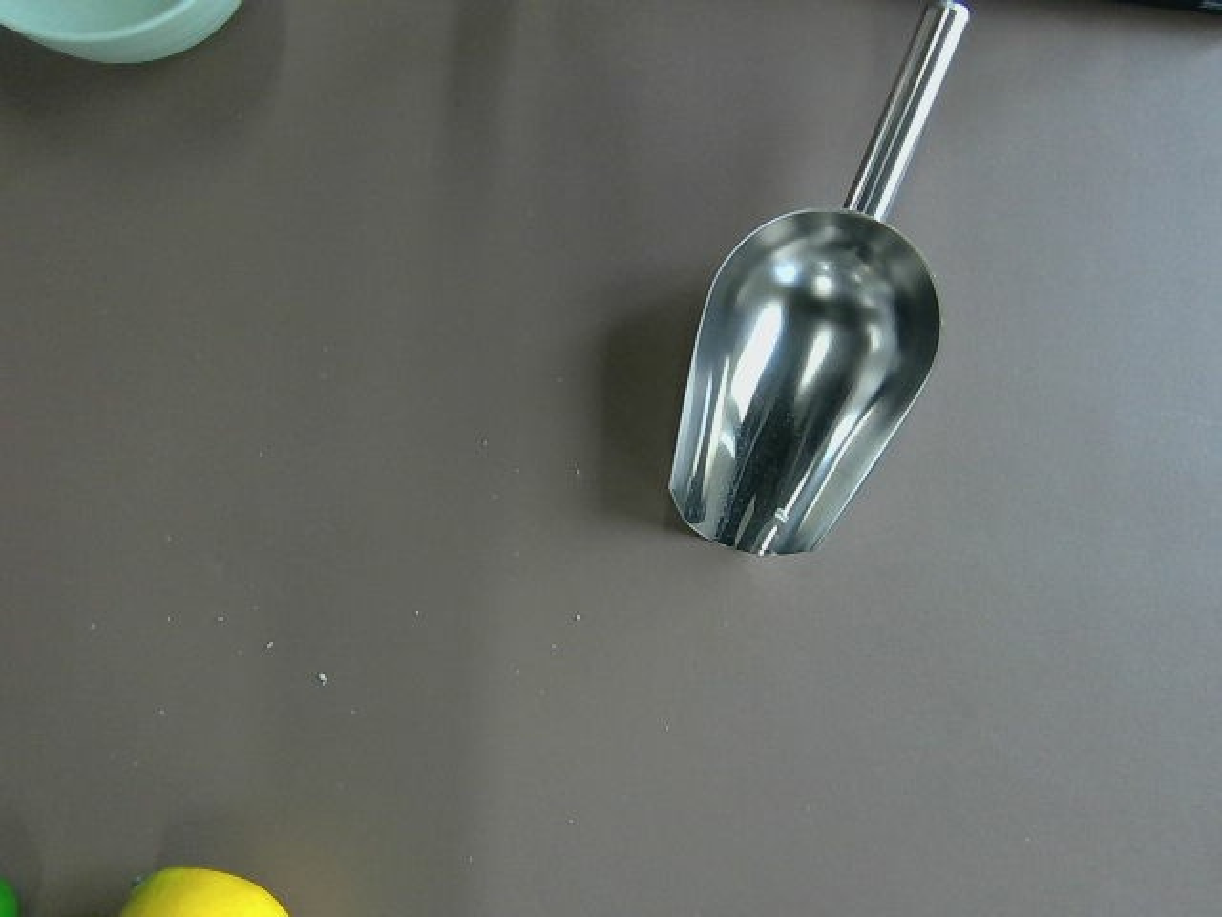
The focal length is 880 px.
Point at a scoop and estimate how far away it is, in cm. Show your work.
Position in the image: (816, 339)
Opposite edges: (737, 246), (936, 300)
Span in pixels = sqrt((936 - 737)^2 + (300 - 246)^2) = 206 px
Physical span ≈ 8.5 cm
Distance = focal length * physical span / span in pixels = 880 * 8.5 / 206 = 36.3 cm
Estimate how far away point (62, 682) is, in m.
0.38
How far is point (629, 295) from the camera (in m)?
0.40
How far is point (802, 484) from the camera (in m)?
0.38
